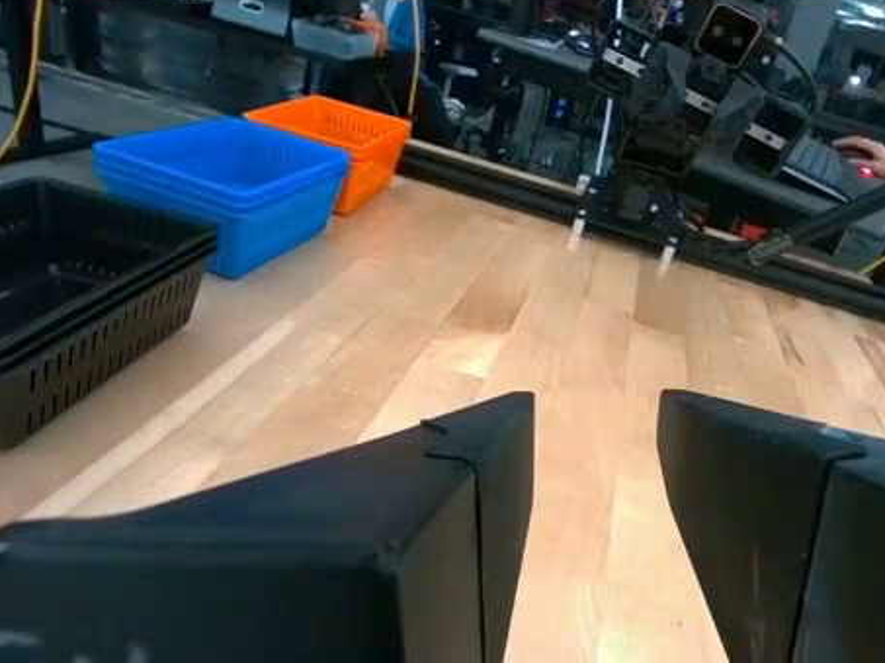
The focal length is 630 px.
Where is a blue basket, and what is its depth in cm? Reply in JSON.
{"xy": [153, 173], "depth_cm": 42.7}
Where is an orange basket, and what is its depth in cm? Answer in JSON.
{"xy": [319, 124], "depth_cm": 71.1}
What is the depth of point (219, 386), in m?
0.359
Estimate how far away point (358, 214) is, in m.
0.655
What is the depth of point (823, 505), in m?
0.062
